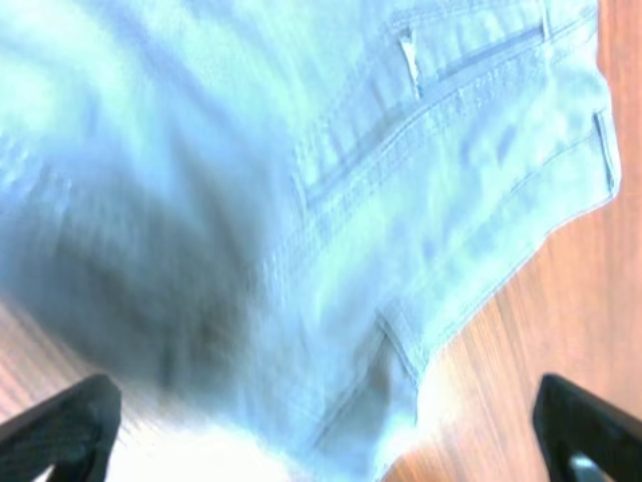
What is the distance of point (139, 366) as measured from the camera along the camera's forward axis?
233 millimetres

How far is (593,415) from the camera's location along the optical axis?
0.244 feet

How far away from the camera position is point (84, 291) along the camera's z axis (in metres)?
0.208

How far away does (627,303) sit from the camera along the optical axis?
1.582 ft

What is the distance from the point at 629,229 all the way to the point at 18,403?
1.688 ft

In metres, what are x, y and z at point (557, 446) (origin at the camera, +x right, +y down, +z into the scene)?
(0.048, 0.042, 0.087)

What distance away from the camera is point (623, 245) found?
1.427 feet

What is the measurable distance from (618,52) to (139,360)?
1.313 ft

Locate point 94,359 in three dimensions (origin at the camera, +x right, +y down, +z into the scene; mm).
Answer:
(-115, 60, 221)

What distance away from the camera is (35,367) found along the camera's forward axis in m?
0.211

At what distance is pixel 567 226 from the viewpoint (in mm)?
378

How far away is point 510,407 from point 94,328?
40.1 centimetres

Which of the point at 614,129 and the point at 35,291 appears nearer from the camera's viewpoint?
the point at 35,291

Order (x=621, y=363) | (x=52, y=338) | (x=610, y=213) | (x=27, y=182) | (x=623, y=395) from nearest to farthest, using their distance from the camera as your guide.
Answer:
(x=27, y=182)
(x=52, y=338)
(x=610, y=213)
(x=621, y=363)
(x=623, y=395)

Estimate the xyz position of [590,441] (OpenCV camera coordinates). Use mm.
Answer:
(48, 35, 75)

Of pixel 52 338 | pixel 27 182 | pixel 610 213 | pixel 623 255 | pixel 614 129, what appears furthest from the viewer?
pixel 623 255

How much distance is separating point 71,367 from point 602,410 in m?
0.229

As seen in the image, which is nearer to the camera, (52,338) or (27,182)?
(27,182)

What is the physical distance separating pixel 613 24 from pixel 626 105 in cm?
7.3

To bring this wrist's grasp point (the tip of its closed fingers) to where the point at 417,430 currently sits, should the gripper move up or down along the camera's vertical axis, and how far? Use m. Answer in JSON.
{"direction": "down", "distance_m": 0.131}

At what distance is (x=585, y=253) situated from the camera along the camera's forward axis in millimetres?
406

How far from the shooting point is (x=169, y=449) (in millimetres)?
263

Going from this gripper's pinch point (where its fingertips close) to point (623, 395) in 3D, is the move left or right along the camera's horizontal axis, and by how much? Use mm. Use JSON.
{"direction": "right", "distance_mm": 409}

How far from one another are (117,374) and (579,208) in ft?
1.238

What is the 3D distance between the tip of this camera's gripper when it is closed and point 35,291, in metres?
0.167

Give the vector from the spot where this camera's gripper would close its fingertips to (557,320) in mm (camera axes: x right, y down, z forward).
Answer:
(233, 45, 329)
